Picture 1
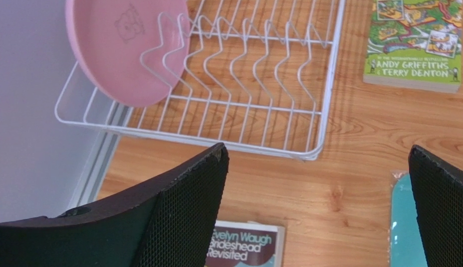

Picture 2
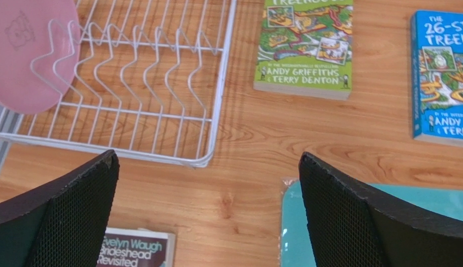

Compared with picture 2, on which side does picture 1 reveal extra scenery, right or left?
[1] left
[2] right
1
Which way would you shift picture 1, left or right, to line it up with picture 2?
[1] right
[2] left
2
